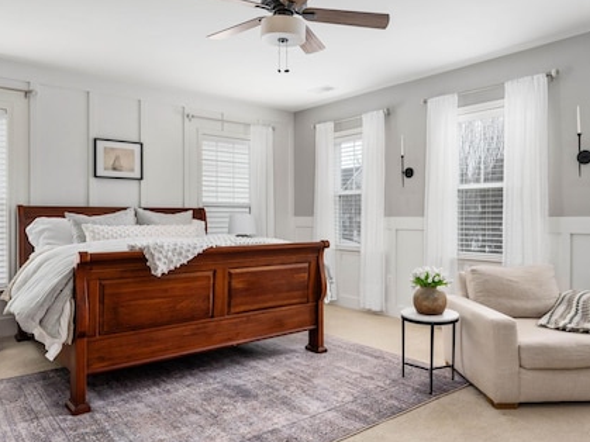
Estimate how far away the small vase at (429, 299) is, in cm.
323.4
